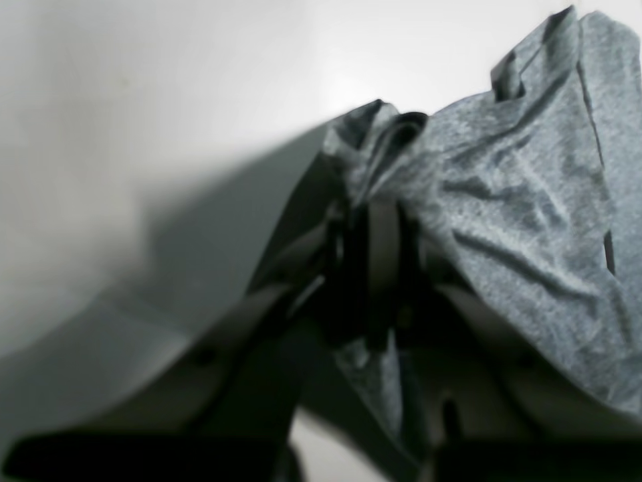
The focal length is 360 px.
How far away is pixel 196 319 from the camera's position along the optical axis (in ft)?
0.525

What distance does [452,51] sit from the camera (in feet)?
0.739

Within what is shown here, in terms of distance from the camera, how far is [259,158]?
6.75 inches

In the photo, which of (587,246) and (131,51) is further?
(587,246)

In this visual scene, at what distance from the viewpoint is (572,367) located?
11.54 inches

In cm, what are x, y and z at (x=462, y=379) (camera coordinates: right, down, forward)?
(2.8, 2.8, 6.9)

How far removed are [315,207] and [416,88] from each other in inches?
4.03

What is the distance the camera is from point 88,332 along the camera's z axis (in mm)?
144

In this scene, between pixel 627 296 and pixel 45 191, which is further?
pixel 627 296

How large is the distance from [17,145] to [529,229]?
0.934 feet

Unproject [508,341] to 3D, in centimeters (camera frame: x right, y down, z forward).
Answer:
(3.6, 1.9, 6.5)

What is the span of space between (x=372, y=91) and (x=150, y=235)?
0.133 meters

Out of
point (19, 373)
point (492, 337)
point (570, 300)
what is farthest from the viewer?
point (570, 300)

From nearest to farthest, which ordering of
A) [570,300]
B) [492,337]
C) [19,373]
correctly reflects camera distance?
1. [492,337]
2. [19,373]
3. [570,300]

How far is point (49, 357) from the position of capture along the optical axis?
0.456ft

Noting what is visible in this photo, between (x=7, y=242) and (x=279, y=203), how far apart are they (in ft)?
0.317

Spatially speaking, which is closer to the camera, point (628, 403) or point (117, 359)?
point (117, 359)

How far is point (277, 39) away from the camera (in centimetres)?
17.5

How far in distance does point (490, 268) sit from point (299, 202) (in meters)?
0.147

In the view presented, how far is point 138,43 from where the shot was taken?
150mm

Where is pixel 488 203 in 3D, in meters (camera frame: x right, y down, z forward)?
(0.113, -0.026, 0.234)

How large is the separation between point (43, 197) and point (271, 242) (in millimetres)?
83

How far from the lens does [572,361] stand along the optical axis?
293mm
